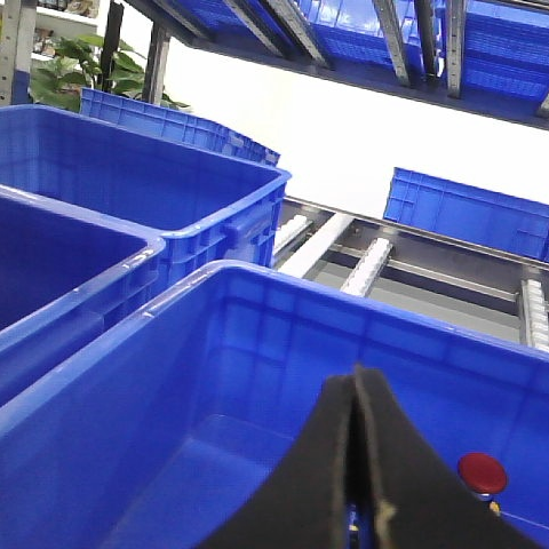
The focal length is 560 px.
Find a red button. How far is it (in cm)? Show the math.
Location: (482, 474)
Edges: (464, 455), (500, 491)
Apparent size = sqrt((500 - 464)^2 + (491 - 455)^2) = 51 px
Actual size ≈ 3.6 cm
Distance from the camera = focal length * actual size / apparent size = 560 * 3.6 / 51 = 39.5 cm
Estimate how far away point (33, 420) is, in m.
0.285
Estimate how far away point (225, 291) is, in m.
0.465
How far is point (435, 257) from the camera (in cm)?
115.8
